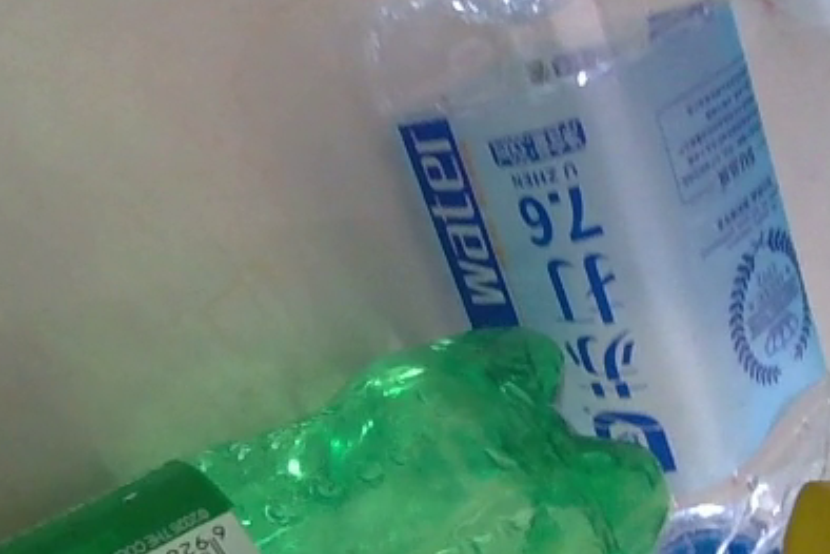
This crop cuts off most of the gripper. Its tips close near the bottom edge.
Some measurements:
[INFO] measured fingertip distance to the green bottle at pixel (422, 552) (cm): 2.6
